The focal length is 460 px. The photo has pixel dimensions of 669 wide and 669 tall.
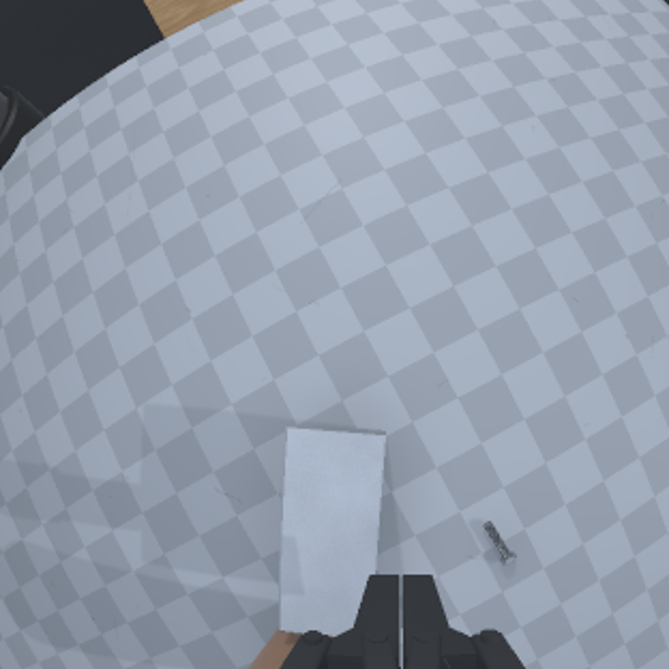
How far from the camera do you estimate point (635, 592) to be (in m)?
0.191

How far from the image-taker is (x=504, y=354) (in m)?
0.225

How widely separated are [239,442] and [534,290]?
176 mm

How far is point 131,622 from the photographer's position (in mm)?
221

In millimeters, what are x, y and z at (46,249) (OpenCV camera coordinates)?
(-195, -65, 269)

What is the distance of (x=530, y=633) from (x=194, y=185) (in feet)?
1.061

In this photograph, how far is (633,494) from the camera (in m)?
0.203

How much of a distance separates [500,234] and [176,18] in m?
1.275

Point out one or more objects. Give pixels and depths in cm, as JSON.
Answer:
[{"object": "block", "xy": [329, 526], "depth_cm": 16.4}, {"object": "bolt", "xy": [500, 545], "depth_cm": 20.2}]

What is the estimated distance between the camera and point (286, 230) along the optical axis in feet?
0.818

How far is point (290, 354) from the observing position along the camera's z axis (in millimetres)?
237

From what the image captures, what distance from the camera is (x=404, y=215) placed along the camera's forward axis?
244 millimetres

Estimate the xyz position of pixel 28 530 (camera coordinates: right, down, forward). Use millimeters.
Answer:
(-207, 114, 238)

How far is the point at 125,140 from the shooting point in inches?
10.88
